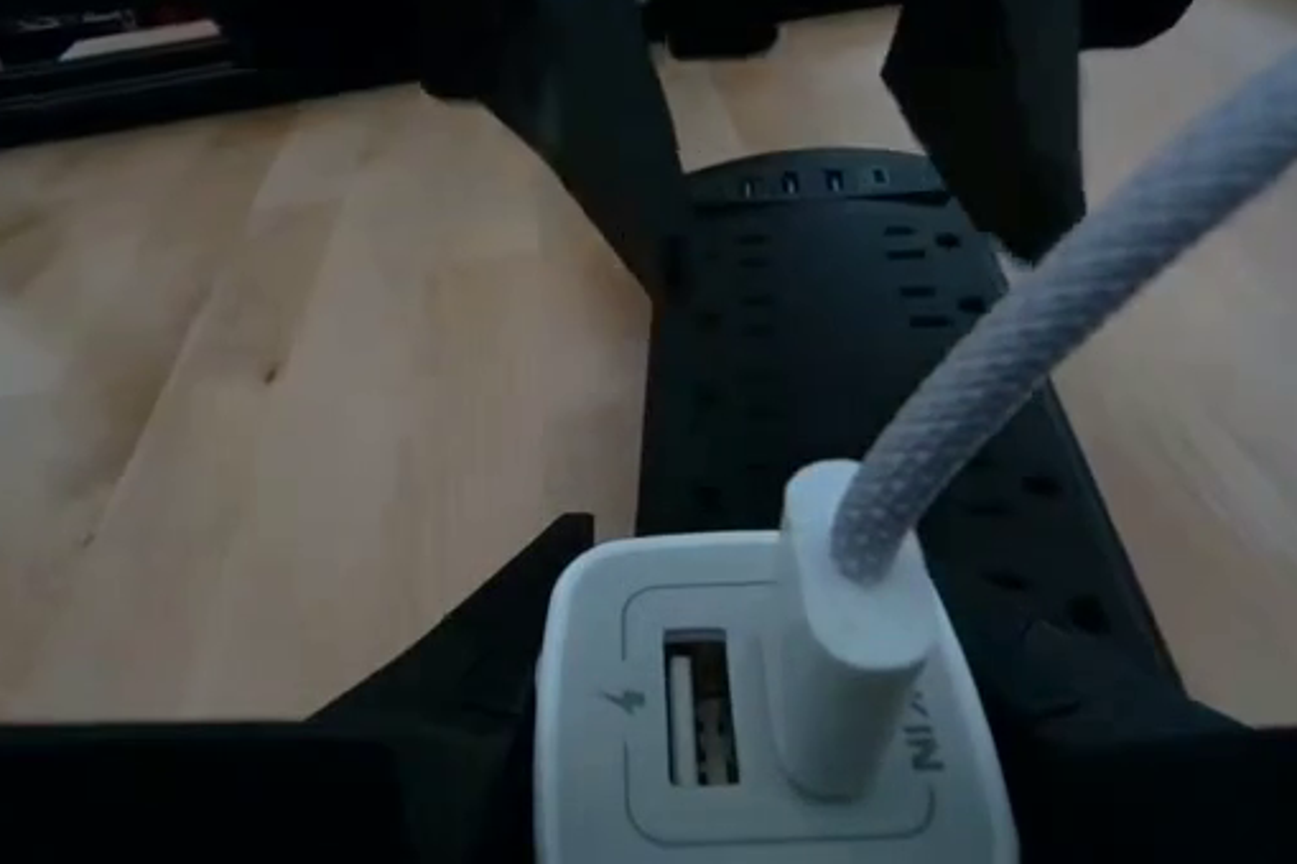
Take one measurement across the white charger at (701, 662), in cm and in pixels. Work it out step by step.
Actual span ≈ 3.6 cm
Endpoints: (541, 662), (964, 662)
Span in pixels = 964 - 541 = 423 px
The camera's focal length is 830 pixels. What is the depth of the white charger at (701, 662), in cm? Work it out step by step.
Distance from the camera = focal length * actual span / span in pixels = 830 * 3.6 / 423 = 7.1 cm
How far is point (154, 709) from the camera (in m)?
0.19
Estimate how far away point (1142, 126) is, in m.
0.32
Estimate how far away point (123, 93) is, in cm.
44.9
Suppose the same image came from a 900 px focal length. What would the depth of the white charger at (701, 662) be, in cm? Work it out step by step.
Distance from the camera = focal length * actual span / span in pixels = 900 * 3.6 / 423 = 7.7 cm
